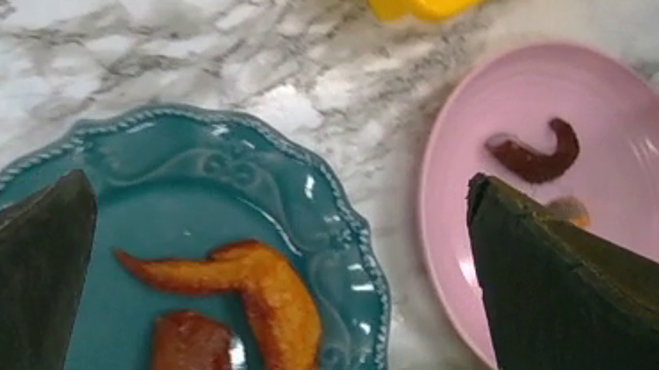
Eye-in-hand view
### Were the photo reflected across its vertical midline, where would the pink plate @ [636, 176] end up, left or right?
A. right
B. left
B. left

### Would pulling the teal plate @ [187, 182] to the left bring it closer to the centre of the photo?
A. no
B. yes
A. no

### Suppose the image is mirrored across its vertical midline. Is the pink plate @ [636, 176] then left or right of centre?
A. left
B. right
A. left

